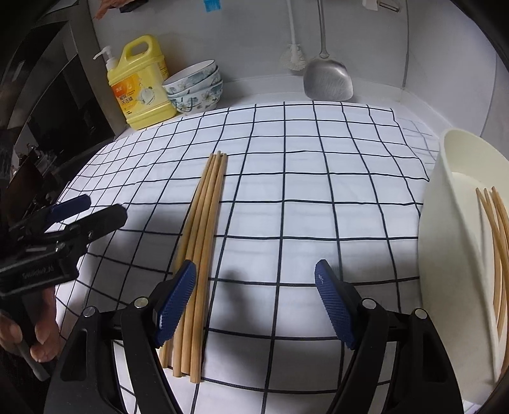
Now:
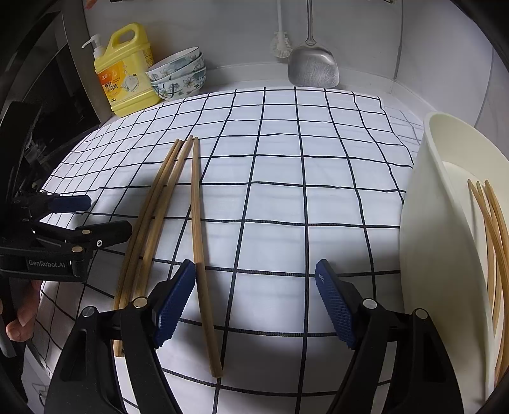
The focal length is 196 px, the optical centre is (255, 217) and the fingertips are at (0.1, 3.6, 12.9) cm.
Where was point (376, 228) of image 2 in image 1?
[397, 240]
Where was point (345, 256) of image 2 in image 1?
[371, 266]
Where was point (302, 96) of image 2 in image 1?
[320, 111]
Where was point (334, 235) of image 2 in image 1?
[362, 248]
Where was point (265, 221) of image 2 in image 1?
[300, 237]
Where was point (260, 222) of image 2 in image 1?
[295, 238]
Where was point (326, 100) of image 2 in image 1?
[343, 114]
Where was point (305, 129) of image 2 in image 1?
[327, 145]
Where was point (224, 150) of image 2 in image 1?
[253, 167]
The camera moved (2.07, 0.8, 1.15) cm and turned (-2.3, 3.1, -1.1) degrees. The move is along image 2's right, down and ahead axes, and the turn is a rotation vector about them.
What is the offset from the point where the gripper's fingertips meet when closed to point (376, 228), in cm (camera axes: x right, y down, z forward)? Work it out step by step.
In image 1: (397, 240)
Lens distortion: too large to triangulate
Depth by eye ≈ 13.1 cm
Right of the camera ≈ 9.4 cm
Down from the camera ≈ 0.9 cm
From the fingertips = (right, down, depth) - fingertips = (9.4, 0.9, 13.1) - (0.1, 3.6, 12.9) = (9.3, -2.7, 0.2) cm
Is that point where the fingertips would close? no
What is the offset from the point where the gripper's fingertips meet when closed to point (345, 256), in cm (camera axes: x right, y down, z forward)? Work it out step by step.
In image 1: (371, 266)
Lens distortion: too large to triangulate
Depth by eye ≈ 12.2 cm
Right of the camera ≈ 6.1 cm
Down from the camera ≈ 2.6 cm
From the fingertips = (right, down, depth) - fingertips = (6.1, 2.6, 12.2) - (0.1, 3.6, 12.9) = (6.0, -1.0, -0.7) cm
Is that point where the fingertips would close? no
